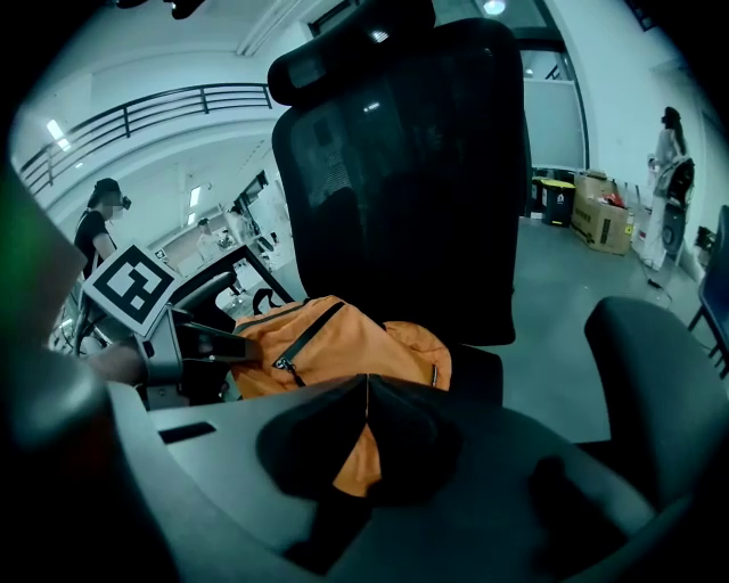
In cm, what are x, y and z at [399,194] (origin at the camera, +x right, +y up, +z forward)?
(4.8, 15.0, 23.8)

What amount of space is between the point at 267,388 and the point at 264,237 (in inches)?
224.90

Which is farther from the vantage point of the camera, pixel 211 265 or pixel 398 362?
pixel 211 265

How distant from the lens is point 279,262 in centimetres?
415.1

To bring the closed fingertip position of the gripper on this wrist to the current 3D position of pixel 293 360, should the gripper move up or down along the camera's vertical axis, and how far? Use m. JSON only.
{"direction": "down", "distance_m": 0.047}

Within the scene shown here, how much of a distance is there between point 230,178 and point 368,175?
576.6 centimetres

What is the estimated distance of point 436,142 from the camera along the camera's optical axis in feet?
0.58

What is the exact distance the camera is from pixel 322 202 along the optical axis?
316mm

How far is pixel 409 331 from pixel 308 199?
0.34 meters

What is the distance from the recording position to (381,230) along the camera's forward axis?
0.28m

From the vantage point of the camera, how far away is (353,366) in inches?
9.43

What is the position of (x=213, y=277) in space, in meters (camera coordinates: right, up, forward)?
(-0.649, 0.066, 0.581)

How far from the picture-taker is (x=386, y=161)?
226 mm

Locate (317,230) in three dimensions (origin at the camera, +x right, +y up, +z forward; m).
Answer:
(-0.108, 0.133, 0.348)

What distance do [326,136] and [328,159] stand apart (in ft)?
0.17

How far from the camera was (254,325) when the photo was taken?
26.9cm

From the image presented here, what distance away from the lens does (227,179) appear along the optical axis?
3378 mm

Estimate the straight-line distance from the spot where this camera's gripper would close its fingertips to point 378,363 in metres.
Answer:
0.15

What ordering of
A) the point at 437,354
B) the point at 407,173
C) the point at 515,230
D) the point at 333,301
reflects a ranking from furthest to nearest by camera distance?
1. the point at 333,301
2. the point at 437,354
3. the point at 407,173
4. the point at 515,230

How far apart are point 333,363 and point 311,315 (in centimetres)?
9.7

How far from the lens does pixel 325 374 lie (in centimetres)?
22.8

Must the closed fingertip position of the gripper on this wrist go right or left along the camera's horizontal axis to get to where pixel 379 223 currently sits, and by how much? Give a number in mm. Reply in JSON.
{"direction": "right", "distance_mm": 28}

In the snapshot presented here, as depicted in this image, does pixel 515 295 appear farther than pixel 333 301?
Yes

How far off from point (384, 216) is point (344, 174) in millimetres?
112

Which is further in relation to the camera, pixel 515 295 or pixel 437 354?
pixel 515 295

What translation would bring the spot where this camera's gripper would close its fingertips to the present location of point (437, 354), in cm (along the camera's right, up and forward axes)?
(12.5, -5.1, 16.1)

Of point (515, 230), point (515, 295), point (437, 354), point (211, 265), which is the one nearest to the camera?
point (515, 230)
